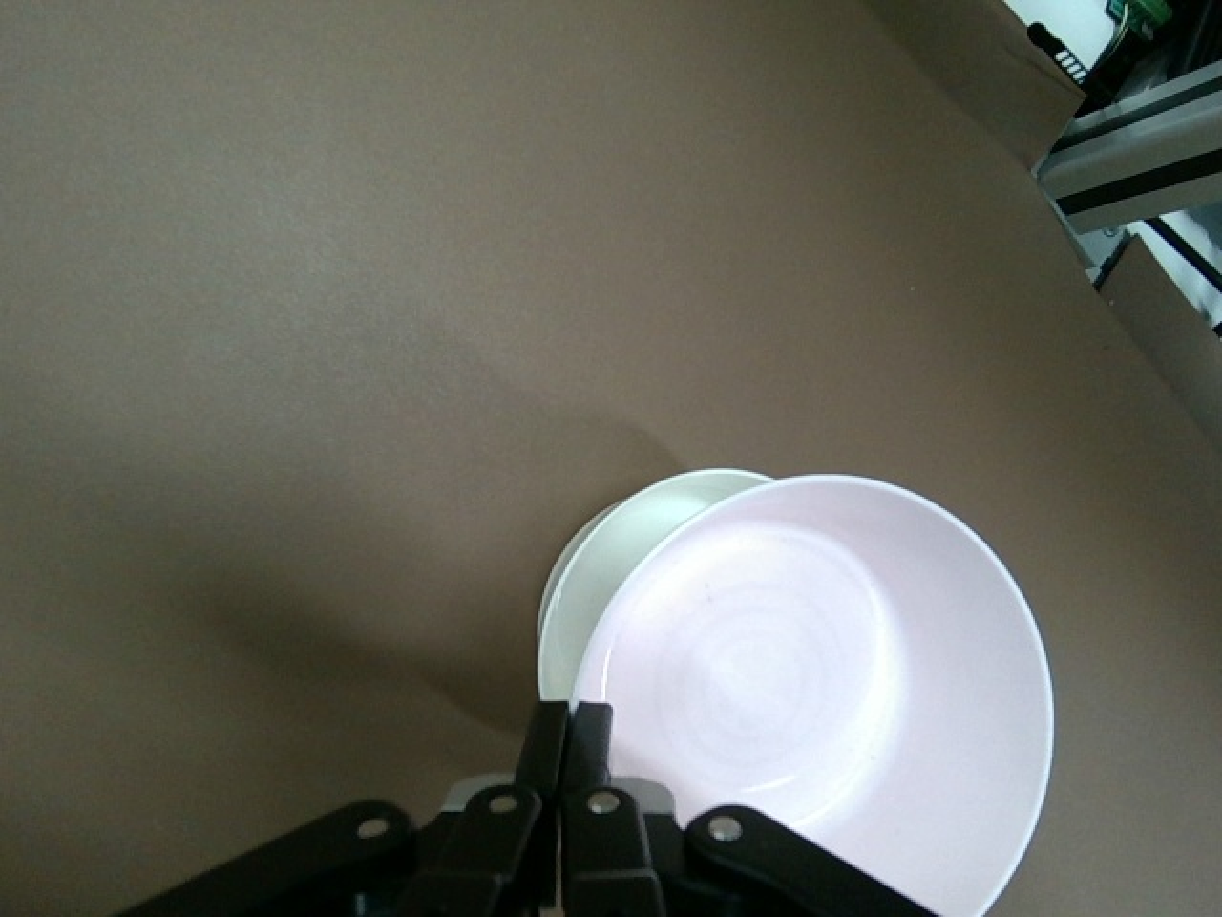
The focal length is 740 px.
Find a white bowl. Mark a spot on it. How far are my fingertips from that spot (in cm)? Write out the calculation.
Where the fingertips would meet: pixel (570, 746), depth ≈ 16.4 cm
White bowl: pixel (821, 658), depth ≈ 19.7 cm
Ahead = object depth - fingertip depth = 19.7 - 16.4 = 3.3 cm
Right of the fingertips ≈ 6.5 cm
Down from the fingertips ≈ -1.1 cm
Distance = √(ahead² + right² + down²) = √(3.3² + 6.5² + (-1.1)²) = 7.4 cm
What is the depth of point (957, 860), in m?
0.17
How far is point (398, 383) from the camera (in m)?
0.24
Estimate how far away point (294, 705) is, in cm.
23.8
